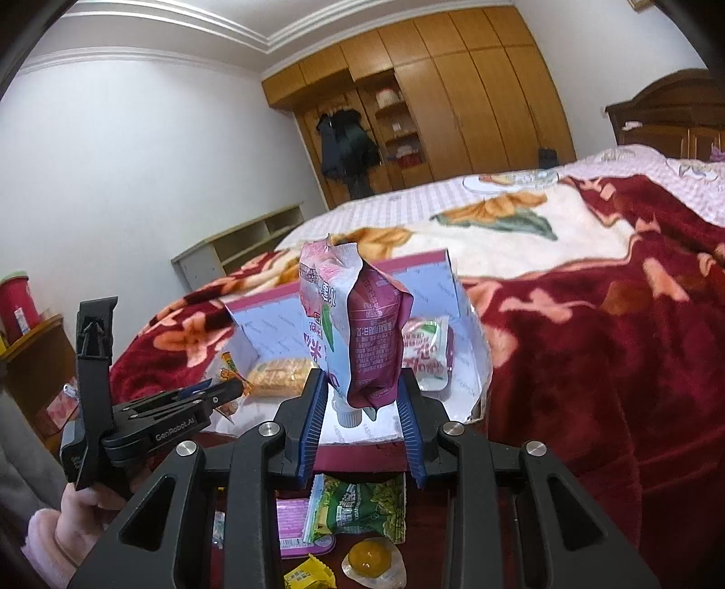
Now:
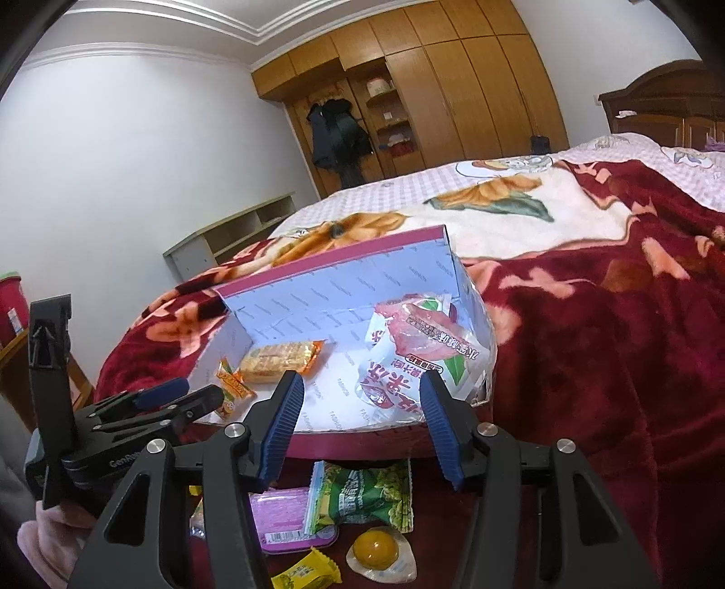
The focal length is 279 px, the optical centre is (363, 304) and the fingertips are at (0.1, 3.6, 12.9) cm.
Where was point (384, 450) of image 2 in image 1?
[384, 462]
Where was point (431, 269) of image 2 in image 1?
[433, 291]
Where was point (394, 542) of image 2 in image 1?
[387, 552]
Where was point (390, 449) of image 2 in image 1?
[390, 462]
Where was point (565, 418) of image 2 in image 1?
[554, 441]
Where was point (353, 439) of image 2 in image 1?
[356, 452]
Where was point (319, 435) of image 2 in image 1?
[324, 447]
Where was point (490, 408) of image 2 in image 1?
[485, 427]
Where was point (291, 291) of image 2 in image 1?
[297, 308]
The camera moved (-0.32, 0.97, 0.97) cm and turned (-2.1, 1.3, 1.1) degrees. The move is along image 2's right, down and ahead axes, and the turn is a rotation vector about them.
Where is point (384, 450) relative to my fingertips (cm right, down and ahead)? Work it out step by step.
Match in image 1: (384, 462)
Lens distortion: too large to triangulate
Estimated depth ≈ 15.3 cm
Right of the camera ≈ 1.3 cm
Down from the camera ≈ 8.9 cm
From the fingertips = (right, down, depth) - fingertips = (1.3, 8.9, 15.3) - (0.1, 3.6, 12.9) = (1.2, 5.3, 2.4) cm
Between the fingers? no
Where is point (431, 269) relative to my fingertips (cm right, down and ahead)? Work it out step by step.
Match in image 1: (433, 291)
Lens distortion: small
With the camera's turn undone = (433, 291) rotated by (2.1, -1.3, -1.1) degrees = (426, 280)
Disparity in y = 280 - 269 = 11 px
Pixels from centre = 280 - 304 = -24 px
Depth = (focal length · move down - pixels from centre · move ahead) / disparity = (279 · 0.97 - (-24) · 0.97) / 11 = (270.63 - (-23.28)) / 11 = 293.91 / 11 = 26.7 cm
Right of the camera = (x - centre x) · depth / focal length = (431 - 363) · 26.7 / 279 = 6.5 cm
Down from the camera = (y - centre y) · depth / focal length = (269 - 304) · 26.7 / 279 = -3.3 cm
From the fingertips = (right, down, depth) - fingertips = (6.5, -3.3, 26.7) - (0.1, 3.6, 12.9) = (6.4, -6.9, 13.8) cm
Between the fingers? no
